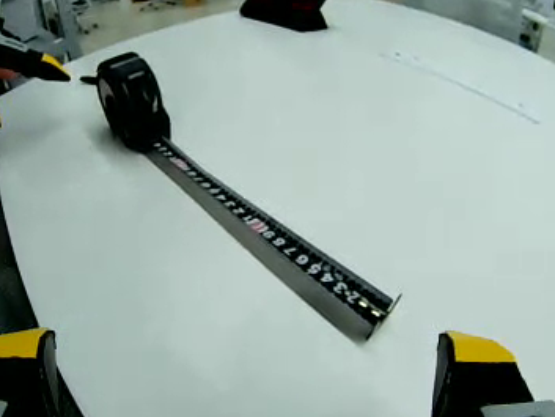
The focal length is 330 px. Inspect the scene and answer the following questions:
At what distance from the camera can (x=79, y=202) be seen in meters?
0.23

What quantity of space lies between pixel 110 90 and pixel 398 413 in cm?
32.8

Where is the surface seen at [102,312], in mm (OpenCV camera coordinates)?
(-102, 65, 174)

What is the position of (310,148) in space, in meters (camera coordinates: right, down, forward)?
(0.029, -0.051, 0.283)

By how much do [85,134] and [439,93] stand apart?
16.37 inches

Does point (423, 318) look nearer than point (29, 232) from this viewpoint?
Yes

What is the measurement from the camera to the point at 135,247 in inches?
8.23

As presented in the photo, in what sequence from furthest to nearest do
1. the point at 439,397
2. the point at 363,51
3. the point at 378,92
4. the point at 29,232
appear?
the point at 363,51
the point at 378,92
the point at 29,232
the point at 439,397

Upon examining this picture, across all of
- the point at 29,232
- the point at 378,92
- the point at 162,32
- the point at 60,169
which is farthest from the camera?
the point at 162,32

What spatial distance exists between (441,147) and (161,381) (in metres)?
0.29

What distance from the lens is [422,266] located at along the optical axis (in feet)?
0.66

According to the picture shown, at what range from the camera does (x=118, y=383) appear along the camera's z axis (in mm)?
146

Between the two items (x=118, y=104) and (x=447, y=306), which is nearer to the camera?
(x=447, y=306)

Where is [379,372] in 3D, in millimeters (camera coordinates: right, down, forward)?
(55, 87, 156)

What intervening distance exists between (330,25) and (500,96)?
0.33 m

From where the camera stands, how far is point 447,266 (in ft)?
0.66

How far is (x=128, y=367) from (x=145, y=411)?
2.7 centimetres

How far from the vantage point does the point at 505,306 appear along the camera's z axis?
17.6 cm

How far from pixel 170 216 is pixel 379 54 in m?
0.39

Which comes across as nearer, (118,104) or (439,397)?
(439,397)

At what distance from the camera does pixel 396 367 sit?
6.20 inches

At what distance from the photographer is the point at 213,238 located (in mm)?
217

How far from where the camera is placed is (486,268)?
0.646ft
